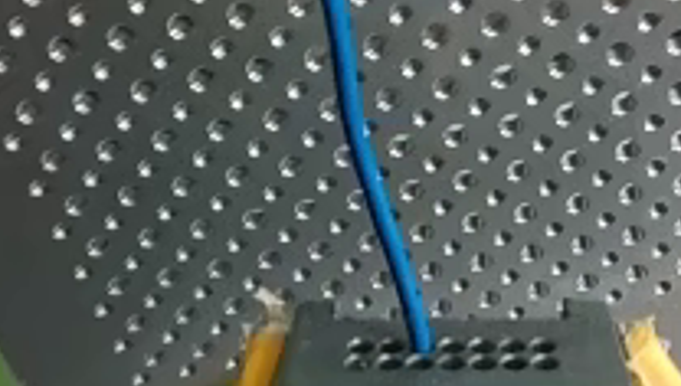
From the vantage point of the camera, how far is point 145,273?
39.0 centimetres

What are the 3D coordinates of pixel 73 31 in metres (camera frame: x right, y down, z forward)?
(-0.086, -0.052, 0.331)

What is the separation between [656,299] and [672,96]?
9.4 cm

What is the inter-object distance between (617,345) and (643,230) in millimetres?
270

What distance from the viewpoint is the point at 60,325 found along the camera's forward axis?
40.8 centimetres

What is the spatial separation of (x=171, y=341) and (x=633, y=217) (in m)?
0.194

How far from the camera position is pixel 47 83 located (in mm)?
346

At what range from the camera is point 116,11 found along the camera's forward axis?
0.327 metres

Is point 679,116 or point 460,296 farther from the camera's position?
point 460,296

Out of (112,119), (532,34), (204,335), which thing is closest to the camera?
(532,34)

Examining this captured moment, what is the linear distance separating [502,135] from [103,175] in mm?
144

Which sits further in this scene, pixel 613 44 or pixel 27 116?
pixel 27 116

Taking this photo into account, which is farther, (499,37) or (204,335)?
(204,335)

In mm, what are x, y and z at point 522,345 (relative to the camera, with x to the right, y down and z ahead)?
(22, 19, 119)

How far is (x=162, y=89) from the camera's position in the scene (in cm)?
34.3

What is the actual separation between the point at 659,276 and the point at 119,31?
0.225 metres

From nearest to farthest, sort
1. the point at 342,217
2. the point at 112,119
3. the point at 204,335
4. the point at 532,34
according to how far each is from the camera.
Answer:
the point at 532,34 < the point at 112,119 < the point at 342,217 < the point at 204,335

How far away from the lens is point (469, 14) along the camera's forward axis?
1.060 feet

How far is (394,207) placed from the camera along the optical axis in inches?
14.55

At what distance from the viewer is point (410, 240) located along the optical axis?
37.8 centimetres

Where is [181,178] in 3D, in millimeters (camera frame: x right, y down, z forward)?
(-58, -5, 368)

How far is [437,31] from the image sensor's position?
1.086 ft

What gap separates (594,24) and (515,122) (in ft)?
0.152
